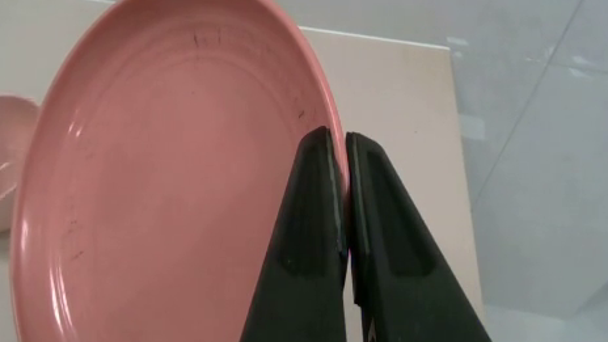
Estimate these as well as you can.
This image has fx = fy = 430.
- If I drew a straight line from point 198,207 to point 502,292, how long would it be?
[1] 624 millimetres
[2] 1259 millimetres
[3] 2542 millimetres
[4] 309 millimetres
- [2] 1259 millimetres
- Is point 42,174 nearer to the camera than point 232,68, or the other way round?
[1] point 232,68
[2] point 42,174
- [1] point 232,68
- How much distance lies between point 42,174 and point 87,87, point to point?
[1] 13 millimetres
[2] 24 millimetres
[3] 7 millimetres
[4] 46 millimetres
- [4] 46 millimetres
